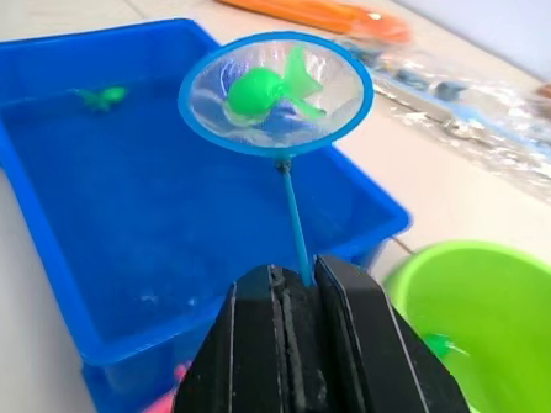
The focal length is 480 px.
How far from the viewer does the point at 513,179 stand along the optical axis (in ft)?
1.49

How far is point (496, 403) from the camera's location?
24.5cm

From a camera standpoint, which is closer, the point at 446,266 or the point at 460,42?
the point at 446,266

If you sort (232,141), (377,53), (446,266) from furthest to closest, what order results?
(377,53) > (446,266) > (232,141)

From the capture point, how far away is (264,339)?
6.4cm

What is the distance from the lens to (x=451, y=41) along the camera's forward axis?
2.257ft

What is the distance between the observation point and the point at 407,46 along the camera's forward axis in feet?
2.15

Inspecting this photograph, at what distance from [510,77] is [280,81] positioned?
20.86 inches

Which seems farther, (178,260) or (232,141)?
(178,260)

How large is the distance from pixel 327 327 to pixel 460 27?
72.5 cm

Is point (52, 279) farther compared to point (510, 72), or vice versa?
point (510, 72)

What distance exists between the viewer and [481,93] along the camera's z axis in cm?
55.1

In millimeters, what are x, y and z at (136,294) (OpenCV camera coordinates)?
(-85, 54, 291)

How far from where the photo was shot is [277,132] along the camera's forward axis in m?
0.18

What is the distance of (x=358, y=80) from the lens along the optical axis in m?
0.19

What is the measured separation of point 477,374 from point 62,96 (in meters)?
0.36

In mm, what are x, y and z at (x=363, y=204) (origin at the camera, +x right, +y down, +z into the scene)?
(53, -1, 294)

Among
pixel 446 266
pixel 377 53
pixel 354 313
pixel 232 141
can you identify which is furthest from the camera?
pixel 377 53

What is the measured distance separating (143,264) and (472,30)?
590mm

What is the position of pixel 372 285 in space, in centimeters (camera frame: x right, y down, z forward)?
(1.5, 1.2, 7.4)

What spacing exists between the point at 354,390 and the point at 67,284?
7.48 inches

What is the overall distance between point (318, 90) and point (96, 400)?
0.19 metres

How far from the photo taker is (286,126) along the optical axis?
18.2cm
